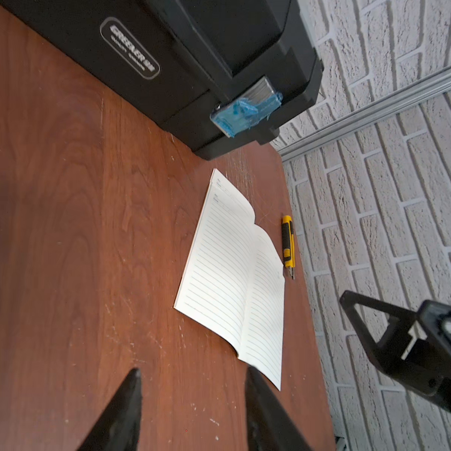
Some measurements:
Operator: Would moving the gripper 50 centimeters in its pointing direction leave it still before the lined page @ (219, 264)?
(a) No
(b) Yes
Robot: (a) No
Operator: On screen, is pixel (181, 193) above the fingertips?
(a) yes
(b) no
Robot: (a) yes
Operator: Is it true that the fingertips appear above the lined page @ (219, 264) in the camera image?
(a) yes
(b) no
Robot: (b) no
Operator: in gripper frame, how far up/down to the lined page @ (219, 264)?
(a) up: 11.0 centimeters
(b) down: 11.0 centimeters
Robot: (b) down: 11.0 centimeters
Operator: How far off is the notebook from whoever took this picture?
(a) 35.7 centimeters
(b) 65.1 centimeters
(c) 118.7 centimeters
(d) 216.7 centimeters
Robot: (a) 35.7 centimeters
